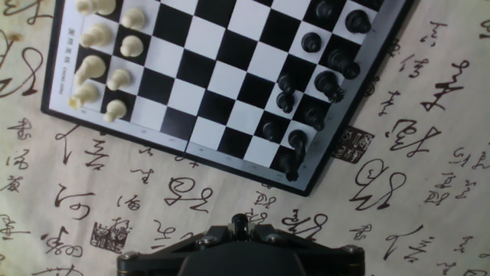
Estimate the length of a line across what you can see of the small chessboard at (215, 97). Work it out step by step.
Physical size ≈ 23.1 cm
Opposite edges: (43, 97), (359, 97)
Apparent size = 359 − 43 = 316 px
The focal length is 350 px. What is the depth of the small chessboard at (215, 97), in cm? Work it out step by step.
Depth = focal length × physical size ÷ apparent size = 350 × 23.1 ÷ 316 = 25.6 cm
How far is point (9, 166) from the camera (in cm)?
28.9
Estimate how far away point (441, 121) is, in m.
0.278
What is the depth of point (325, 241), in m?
0.329
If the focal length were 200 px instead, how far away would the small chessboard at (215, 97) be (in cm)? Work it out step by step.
Depth = focal length × physical size ÷ apparent size = 200 × 23.1 ÷ 316 = 14.6 cm
